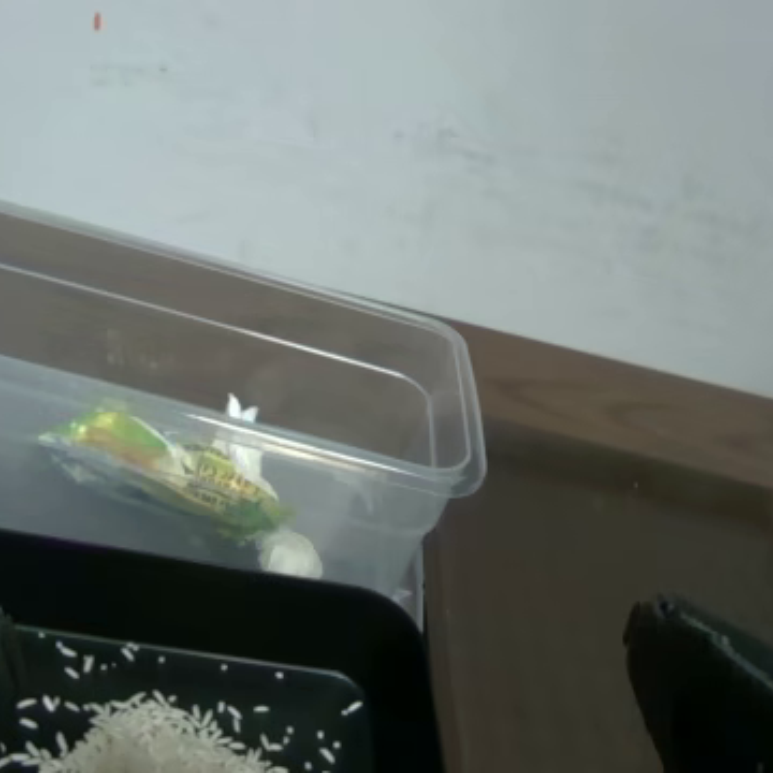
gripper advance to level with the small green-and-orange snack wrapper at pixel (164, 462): 144 mm
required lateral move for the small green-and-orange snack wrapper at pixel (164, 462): Left
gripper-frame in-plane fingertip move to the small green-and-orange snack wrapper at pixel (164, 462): 55 mm left, 63 mm down
